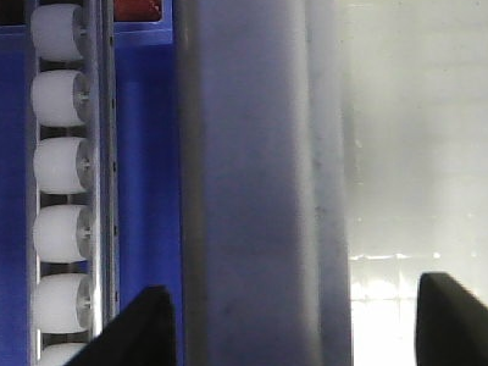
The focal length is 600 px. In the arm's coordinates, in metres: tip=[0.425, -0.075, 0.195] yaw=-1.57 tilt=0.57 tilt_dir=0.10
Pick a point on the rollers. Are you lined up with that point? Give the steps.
Rollers: at (65, 165)
Spot straight below the gripper: (291, 317)
Error right in the picture: about -0.125 m
Error up in the picture: about 0.064 m
Picture right, in the arm's axes = (cos(yaw), sin(yaw)) = (cos(-1.57), sin(-1.57)) = (0.001, -1.000)
Picture up, in the arm's axes = (-sin(yaw), cos(yaw)) = (1.000, 0.001)
Move = error right * picture right + error up * picture up = -0.125 * (0.001, -1.000) + 0.064 * (1.000, 0.001) = (0.064, 0.125) m
Target = tip + move = (0.425, -0.075) + (0.064, 0.125) = (0.489, 0.050) m
Length of the move = sqrt(0.064^2 + 0.125^2) = 0.140 m
Lined up (within 0.02 m)? 0.140 >= 0.02, so no
